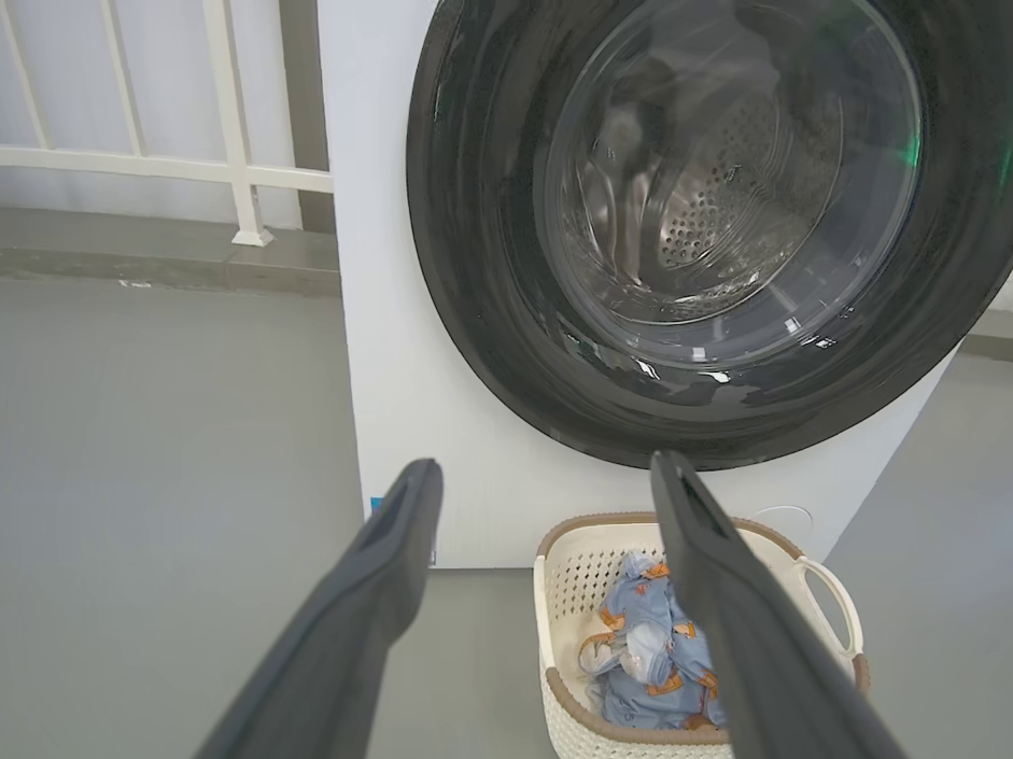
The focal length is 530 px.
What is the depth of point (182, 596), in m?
0.545
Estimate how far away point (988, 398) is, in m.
1.212
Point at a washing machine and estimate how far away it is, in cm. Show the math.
Position in the image: (689, 200)
Opposite edges: (342, 283), (1001, 283)
Size in the image = 1001 - 342 = 659 px
Actual size ≈ 52.3 cm
Depth = focal length · actual size / size in the image = 530 · 52.3 / 659 = 42.1 cm
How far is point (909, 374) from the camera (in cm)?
46.3
